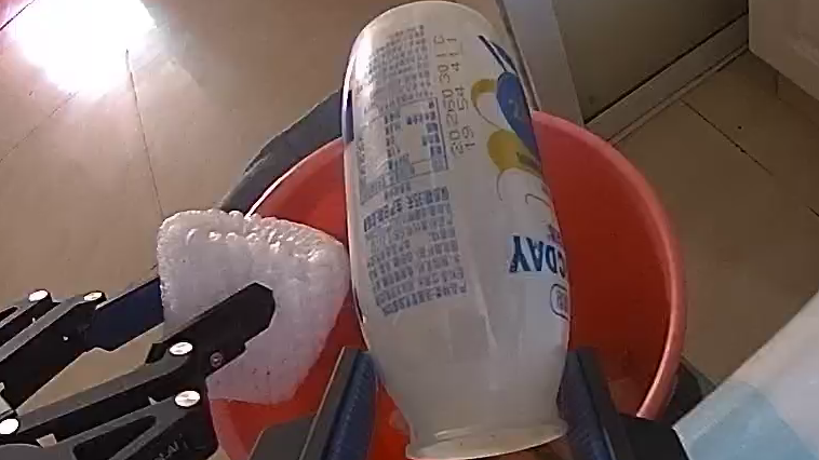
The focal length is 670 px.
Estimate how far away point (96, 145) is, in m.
1.391
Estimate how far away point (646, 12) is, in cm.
80.8
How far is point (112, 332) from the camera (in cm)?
21.4
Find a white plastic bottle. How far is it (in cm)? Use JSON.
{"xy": [451, 218], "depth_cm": 11.6}
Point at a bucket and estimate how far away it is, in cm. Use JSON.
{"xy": [625, 267], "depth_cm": 31.4}
